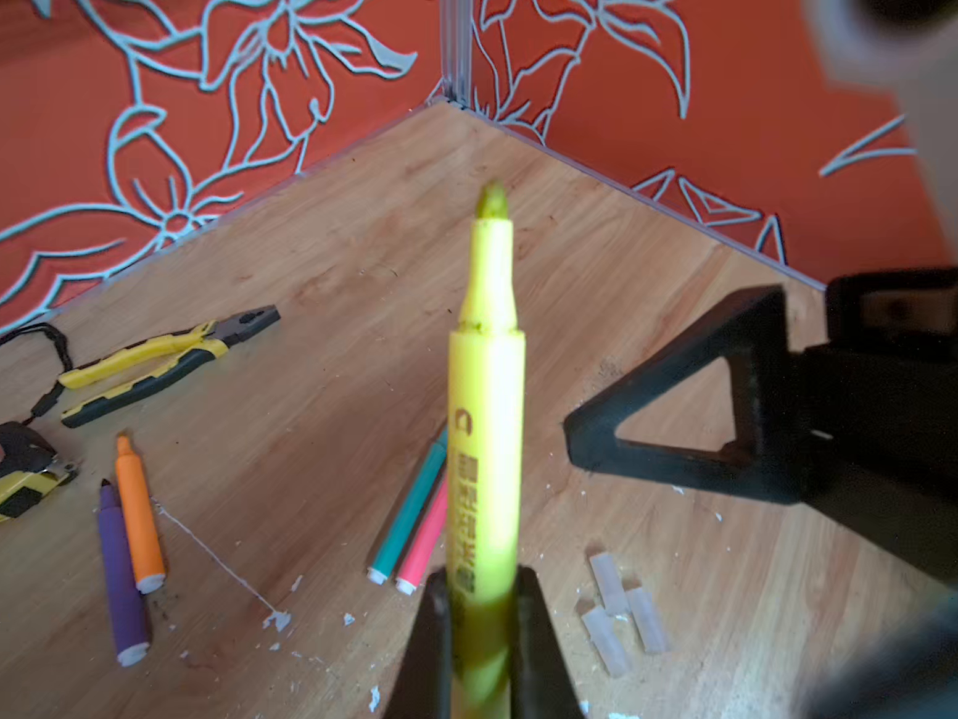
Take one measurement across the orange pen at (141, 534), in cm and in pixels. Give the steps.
Real size ≈ 12.0 cm
Edges: (120, 435), (153, 591)
Size in the image = √((153 - 120)² + (591 - 435)²) = 159 px
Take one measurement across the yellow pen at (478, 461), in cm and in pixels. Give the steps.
Real size ≈ 1.4 cm
Edges: (447, 461), (520, 462)
Size in the image = √((520 - 447)² + (462 - 461)²) = 73 px
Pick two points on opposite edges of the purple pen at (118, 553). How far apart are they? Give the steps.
Real size ≈ 11.9 cm
Edges: (108, 481), (134, 663)
Size in the image = √((134 - 108)² + (663 - 481)²) = 184 px
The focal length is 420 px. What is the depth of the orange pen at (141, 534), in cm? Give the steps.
Depth = focal length × real size / size in the image = 420 × 12.0 / 159 = 31.7 cm
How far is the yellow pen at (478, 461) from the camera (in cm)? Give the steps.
Depth = focal length × real size / size in the image = 420 × 1.4 / 73 = 8.1 cm
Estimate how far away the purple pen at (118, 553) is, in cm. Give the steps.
Depth = focal length × real size / size in the image = 420 × 11.9 / 184 = 27.2 cm
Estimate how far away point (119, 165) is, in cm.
40.7
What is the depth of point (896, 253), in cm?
45.6
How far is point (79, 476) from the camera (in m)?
0.317
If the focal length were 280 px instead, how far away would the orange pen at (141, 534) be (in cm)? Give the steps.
Depth = focal length × real size / size in the image = 280 × 12.0 / 159 = 21.1 cm
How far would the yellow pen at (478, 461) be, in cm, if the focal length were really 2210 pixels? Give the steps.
Depth = focal length × real size / size in the image = 2210 × 1.4 / 73 = 42.4 cm
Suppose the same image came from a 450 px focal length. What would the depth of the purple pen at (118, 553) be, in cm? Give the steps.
Depth = focal length × real size / size in the image = 450 × 11.9 / 184 = 29.1 cm
